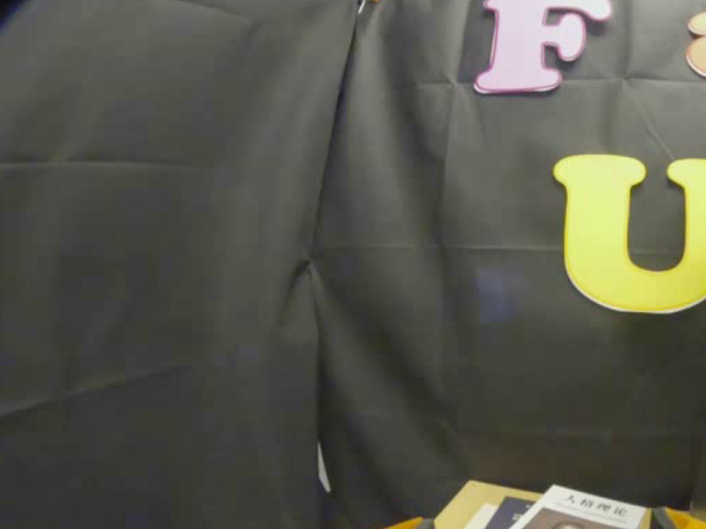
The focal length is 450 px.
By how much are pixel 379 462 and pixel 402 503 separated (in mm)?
142

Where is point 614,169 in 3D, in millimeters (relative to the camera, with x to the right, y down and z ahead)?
(471, -222, 712)

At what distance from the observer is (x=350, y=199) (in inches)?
40.32

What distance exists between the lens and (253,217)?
0.957m

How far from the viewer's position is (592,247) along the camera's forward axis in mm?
724

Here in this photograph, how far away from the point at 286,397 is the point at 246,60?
0.873m

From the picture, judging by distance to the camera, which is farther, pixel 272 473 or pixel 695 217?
pixel 272 473

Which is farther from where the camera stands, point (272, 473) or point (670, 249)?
point (272, 473)

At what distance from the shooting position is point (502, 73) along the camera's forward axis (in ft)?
2.845

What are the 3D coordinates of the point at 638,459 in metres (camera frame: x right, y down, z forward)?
(0.531, 0.441, 0.649)

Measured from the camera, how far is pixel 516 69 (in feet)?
2.789

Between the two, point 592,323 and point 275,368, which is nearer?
point 592,323

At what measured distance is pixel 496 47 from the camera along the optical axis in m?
0.880

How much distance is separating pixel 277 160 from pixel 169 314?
1.427ft

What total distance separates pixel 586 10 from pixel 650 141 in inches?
16.51

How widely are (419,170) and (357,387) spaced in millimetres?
568

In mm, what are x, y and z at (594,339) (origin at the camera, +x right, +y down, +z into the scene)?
(442, 156, 714)

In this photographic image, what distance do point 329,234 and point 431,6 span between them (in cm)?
70.5

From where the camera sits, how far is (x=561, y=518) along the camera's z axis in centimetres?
51.5

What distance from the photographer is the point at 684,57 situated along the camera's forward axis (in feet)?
2.081

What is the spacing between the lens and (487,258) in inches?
33.37
